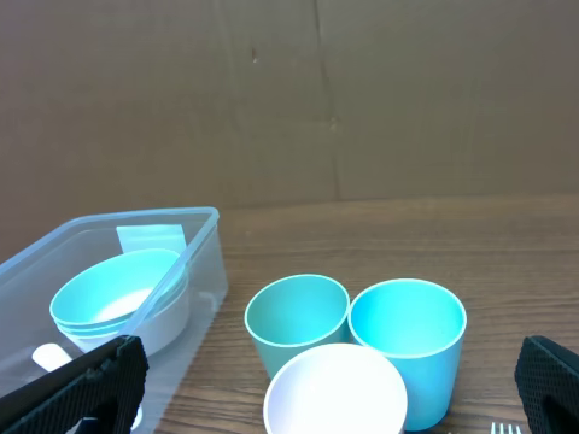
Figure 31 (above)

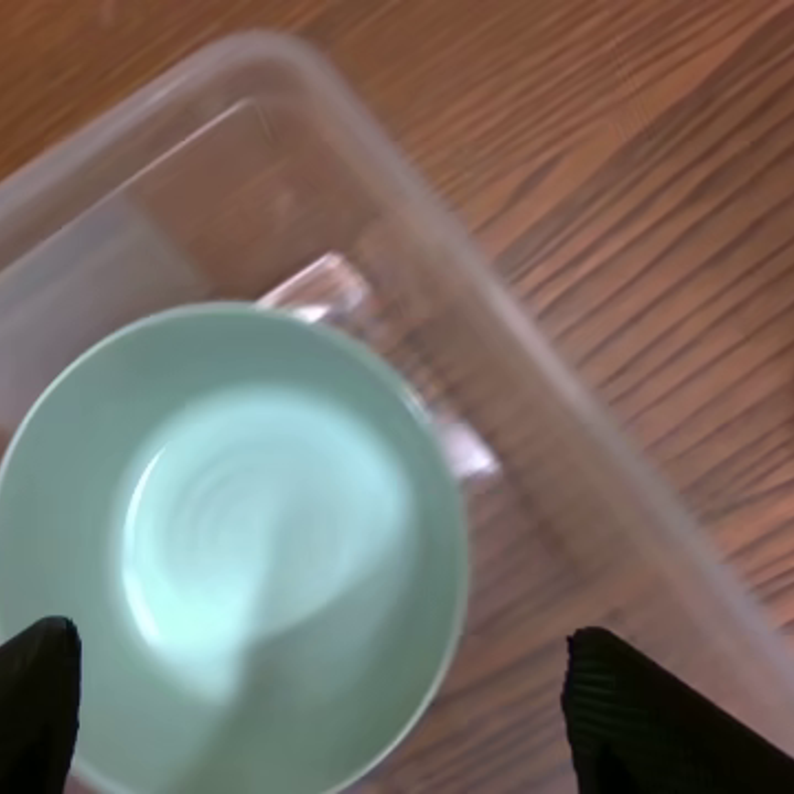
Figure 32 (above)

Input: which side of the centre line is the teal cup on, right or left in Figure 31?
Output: Right.
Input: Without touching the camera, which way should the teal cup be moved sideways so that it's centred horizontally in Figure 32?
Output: Right.
